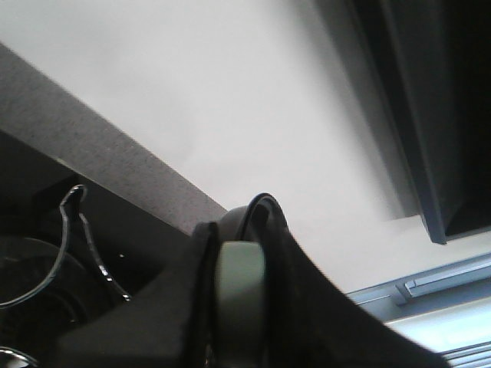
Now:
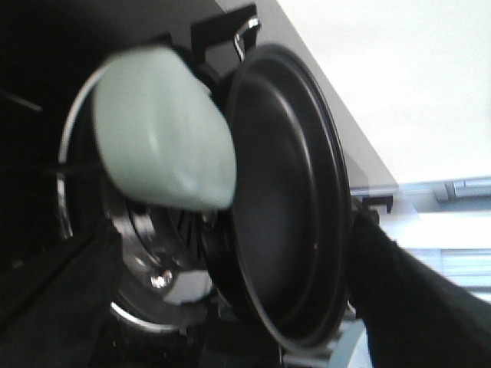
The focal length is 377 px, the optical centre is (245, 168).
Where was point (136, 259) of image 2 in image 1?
out of view
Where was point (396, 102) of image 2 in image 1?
[294, 220]
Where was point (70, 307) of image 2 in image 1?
on the gripper
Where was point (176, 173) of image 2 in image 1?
out of view
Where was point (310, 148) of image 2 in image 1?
hidden
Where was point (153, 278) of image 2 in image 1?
out of view
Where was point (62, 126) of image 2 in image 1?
out of view
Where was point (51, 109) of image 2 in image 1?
out of view
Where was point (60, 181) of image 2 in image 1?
out of view
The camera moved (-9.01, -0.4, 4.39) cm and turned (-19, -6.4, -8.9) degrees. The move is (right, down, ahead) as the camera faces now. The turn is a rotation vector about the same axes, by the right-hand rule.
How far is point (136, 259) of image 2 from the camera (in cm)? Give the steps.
Same point in image 1: out of view, so can't triangulate
Depth by eye ≈ 19.4 cm
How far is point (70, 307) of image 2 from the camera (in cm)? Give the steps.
Same point in image 1: it moves with the camera, so can't triangulate
Depth by eye ≈ 8.2 cm
